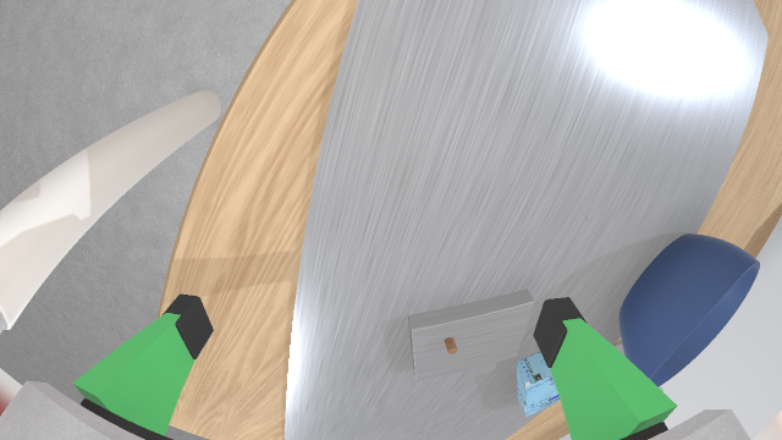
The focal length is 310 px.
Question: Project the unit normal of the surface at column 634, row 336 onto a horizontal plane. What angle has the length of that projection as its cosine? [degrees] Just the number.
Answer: 16

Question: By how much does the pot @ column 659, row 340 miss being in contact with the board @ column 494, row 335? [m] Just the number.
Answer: 0.097

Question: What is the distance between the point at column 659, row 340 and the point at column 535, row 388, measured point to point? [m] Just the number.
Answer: 0.100

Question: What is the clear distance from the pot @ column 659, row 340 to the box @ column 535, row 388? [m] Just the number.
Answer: 0.054

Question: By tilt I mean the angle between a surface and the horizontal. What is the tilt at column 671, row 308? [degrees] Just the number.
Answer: 78

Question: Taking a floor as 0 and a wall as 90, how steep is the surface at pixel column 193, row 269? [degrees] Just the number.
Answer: 0

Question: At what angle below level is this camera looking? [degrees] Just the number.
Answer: 57

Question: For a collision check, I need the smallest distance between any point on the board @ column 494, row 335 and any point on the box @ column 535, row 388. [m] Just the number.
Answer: 0.030

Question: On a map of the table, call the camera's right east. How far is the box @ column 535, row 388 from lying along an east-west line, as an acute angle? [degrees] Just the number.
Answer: 70

